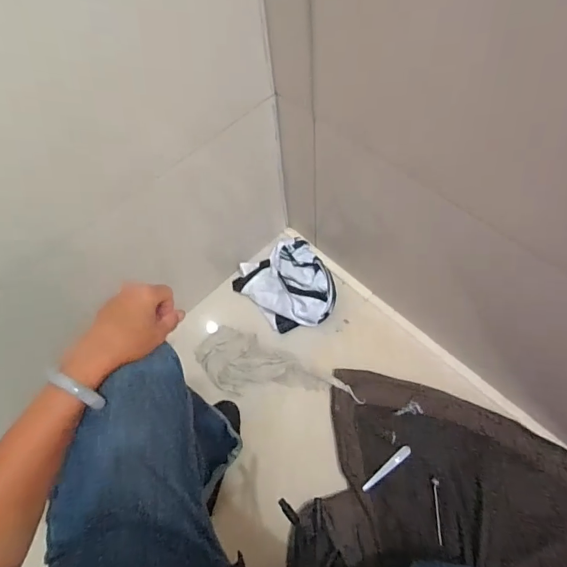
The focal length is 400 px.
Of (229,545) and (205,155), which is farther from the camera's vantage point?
(205,155)

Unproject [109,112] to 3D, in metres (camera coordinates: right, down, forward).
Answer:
(-0.303, -0.297, 0.696)

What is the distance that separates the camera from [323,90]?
622 mm

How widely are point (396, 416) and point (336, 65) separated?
0.654 meters

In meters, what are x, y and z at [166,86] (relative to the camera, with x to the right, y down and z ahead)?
(-0.222, -0.372, 0.755)

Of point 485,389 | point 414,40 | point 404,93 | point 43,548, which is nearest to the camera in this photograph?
point 43,548

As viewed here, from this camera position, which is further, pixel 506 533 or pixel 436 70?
pixel 506 533

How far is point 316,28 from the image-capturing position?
0.542 metres

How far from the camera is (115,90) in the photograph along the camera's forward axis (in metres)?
0.691

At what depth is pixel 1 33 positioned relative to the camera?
534 millimetres

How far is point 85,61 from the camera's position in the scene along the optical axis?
62.8cm

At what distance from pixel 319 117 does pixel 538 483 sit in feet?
2.555

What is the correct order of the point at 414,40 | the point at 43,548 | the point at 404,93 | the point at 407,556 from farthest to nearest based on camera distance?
the point at 407,556, the point at 404,93, the point at 414,40, the point at 43,548

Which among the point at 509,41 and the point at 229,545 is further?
the point at 229,545

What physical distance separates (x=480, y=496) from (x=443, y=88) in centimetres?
69.8

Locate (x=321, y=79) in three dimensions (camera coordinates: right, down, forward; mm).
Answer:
(58, -311, 607)

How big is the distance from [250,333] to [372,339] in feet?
0.939

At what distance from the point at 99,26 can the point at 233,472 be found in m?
0.829

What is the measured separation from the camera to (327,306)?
2.925ft

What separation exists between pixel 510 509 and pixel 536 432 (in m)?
0.154

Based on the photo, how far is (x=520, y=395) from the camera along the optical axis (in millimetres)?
880

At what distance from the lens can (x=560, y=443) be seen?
0.758m

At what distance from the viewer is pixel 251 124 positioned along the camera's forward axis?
2.982ft
